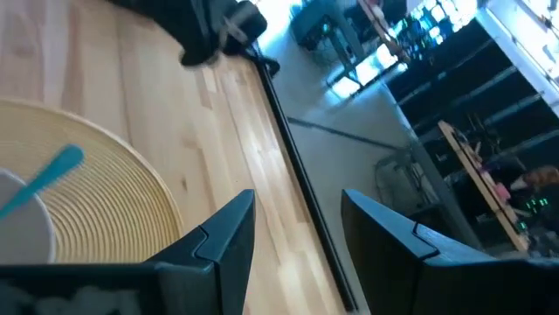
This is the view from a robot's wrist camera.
If we only count the gripper's forward direction, how far is the teal-handled utensil at (48, 178) from the fingertips?

0.132 m

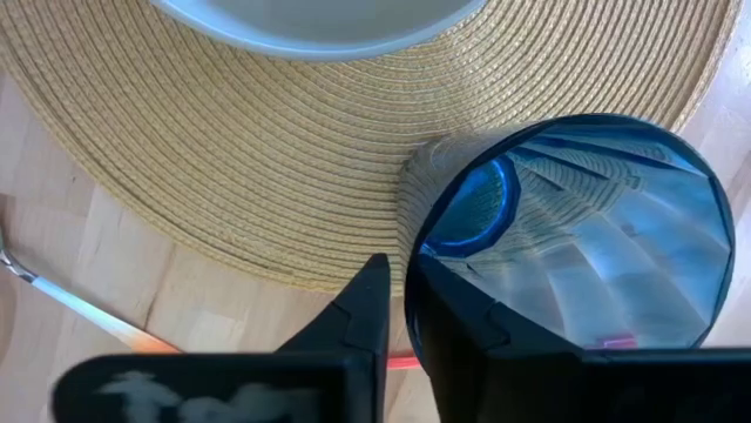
If we only count the gripper's forward direction, how far is the blue cup at (587, 235) from the fingertips?

0.032 m

